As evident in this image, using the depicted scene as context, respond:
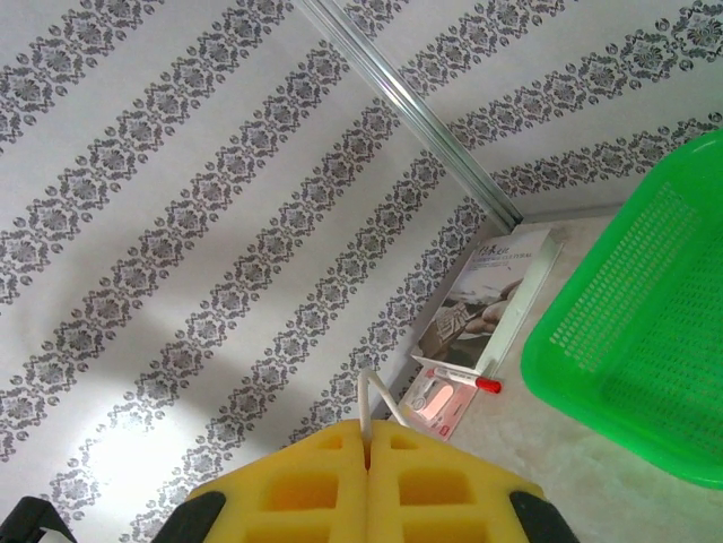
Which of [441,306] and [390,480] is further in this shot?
[441,306]

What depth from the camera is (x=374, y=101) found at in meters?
0.820

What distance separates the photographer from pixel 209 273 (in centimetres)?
72.0

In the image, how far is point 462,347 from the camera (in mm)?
691

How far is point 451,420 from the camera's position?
66.0 centimetres

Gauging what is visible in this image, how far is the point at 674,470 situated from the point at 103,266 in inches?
28.24

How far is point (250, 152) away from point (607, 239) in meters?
0.546

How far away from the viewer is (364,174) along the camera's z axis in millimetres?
819

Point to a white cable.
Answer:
[366, 395]

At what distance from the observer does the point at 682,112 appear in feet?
1.770

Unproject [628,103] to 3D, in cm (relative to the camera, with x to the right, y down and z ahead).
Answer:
(34.8, -22.5, 57.4)

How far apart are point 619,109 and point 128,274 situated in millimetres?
738

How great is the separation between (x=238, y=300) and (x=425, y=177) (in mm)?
424

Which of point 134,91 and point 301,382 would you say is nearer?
point 134,91

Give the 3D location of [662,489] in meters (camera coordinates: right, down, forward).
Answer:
(0.275, 0.194, 0.401)

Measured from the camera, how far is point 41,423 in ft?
2.087

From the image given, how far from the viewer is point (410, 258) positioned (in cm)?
86.8
